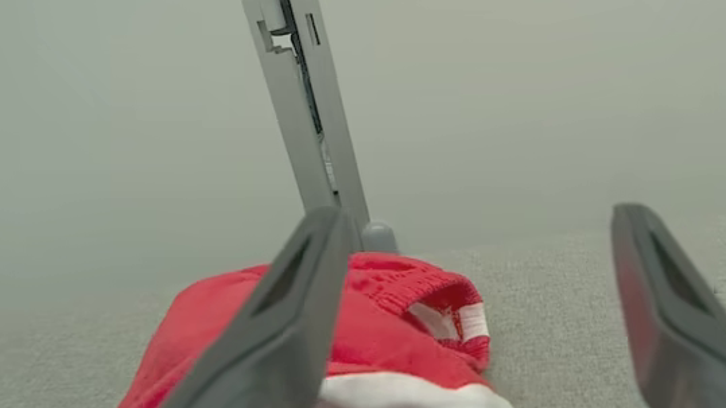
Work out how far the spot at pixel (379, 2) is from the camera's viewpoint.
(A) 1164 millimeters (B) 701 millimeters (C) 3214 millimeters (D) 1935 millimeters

B

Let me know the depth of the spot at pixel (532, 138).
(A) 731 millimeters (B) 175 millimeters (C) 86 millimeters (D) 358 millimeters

A

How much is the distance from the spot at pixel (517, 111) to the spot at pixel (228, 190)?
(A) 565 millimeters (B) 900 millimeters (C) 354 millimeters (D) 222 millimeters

C

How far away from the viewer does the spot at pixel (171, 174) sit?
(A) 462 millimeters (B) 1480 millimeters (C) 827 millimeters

C

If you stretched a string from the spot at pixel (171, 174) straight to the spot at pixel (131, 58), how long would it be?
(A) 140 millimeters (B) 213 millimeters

A

